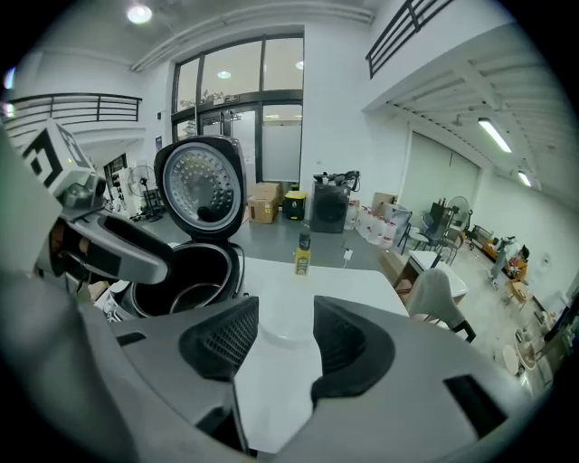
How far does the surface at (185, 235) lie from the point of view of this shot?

2.14 m

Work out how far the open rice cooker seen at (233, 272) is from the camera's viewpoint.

0.28 m

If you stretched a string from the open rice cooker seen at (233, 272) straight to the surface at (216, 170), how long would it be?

0.23 m

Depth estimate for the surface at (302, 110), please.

2.19 m

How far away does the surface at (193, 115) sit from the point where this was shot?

2.40 m

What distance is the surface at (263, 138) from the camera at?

2.70 m

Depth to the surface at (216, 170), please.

0.28 m

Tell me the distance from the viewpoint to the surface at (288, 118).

2.44 m

